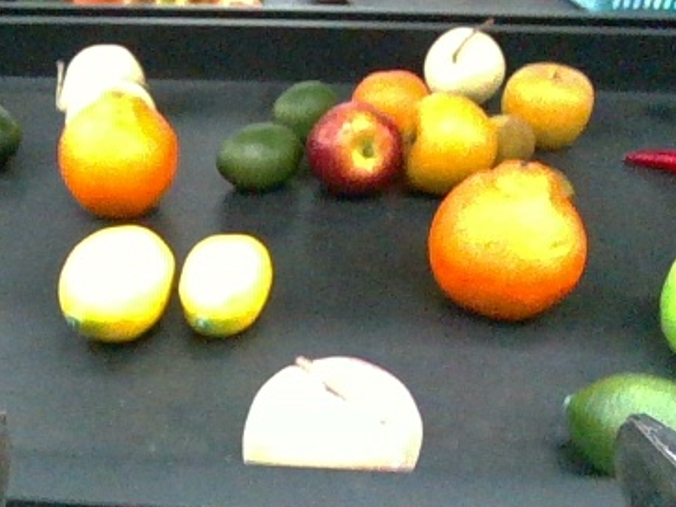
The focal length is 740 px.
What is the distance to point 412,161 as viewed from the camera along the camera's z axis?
0.667 m

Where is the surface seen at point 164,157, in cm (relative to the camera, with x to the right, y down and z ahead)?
(-14.4, -8.0, 60.7)

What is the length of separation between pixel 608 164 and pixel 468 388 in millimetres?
401

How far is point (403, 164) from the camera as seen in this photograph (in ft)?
2.221

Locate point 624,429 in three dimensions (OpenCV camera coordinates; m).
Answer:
(0.038, 0.024, 0.104)

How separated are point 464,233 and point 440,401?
4.57 inches

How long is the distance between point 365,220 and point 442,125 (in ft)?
0.361

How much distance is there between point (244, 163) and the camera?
2.131 ft

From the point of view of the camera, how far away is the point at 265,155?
0.652m

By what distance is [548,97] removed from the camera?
74.8cm

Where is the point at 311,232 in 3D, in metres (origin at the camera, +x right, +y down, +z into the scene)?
(-0.022, -0.017, 0.611)

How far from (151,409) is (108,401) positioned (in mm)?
26

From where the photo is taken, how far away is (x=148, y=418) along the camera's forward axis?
1.308ft

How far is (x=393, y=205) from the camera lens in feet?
2.166

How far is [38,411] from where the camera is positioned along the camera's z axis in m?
0.398

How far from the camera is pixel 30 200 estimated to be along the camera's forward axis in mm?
633

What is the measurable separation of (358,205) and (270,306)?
0.182 meters

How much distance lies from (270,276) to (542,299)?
175 mm
